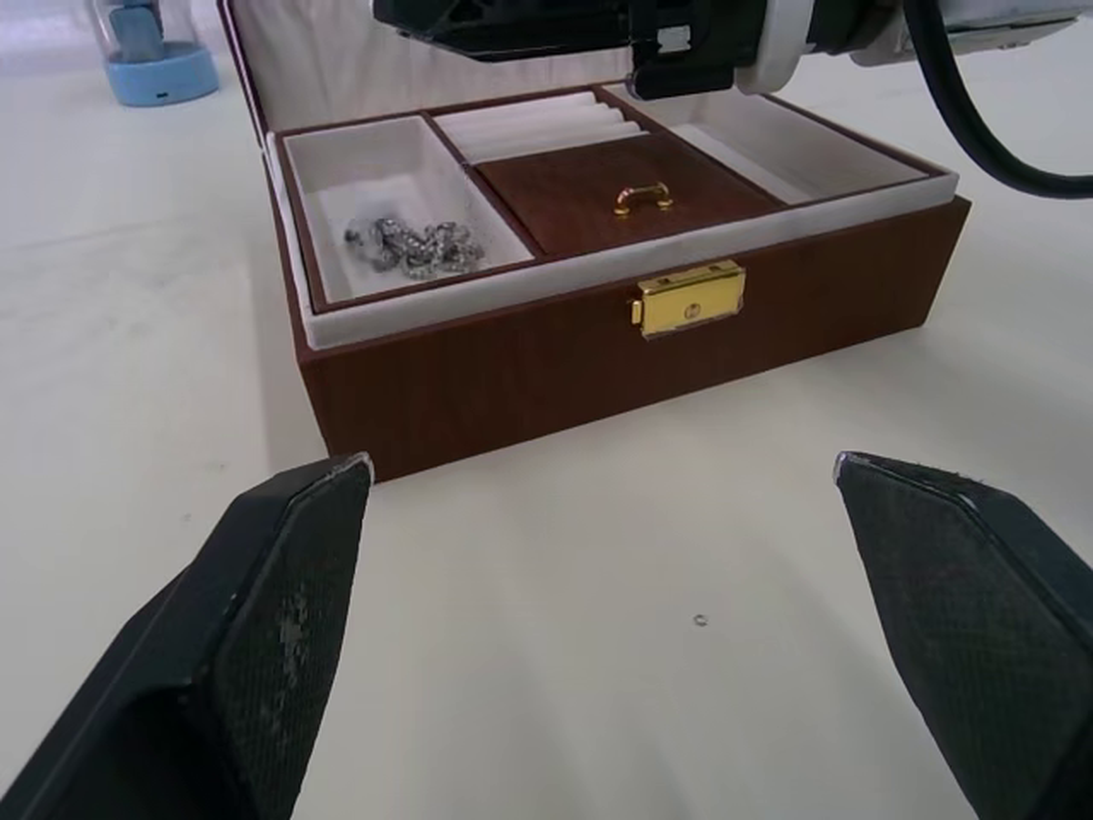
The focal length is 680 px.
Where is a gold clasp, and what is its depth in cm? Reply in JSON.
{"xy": [680, 299], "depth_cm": 19.9}
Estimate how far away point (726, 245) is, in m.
0.20
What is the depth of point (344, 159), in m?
0.30
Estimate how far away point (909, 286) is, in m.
0.24
